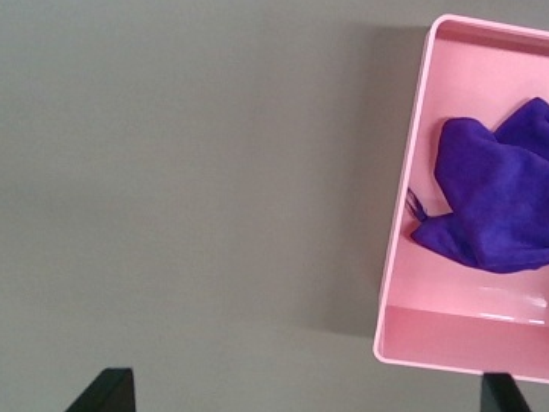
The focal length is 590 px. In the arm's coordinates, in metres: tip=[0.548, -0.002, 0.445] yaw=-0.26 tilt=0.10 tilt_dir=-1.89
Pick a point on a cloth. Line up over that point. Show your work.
Cloth: pixel (502, 190)
Where the gripper would land: (341, 135)
Gap right in the image ≈ 0.156 m
Gap up in the image ≈ -0.049 m
Image right, in the arm's axes = (cos(yaw), sin(yaw)) = (cos(-0.26), sin(-0.26)) = (0.966, -0.257)
Image up, in the arm's axes = (-sin(yaw), cos(yaw)) = (0.257, 0.966)
Move = gap right · image right + gap up · image up = 0.156 · (0.966, -0.257) + (-0.049) · (0.257, 0.966) = (0.138, -0.087) m
Target = tip + move = (0.548, -0.002) + (0.138, -0.087) = (0.686, -0.089) m
Length of the move = √(0.138² + (-0.087)²) = 0.163 m
Lined up before moving (within 0.02 m)? 0.163 ≥ 0.02, so no
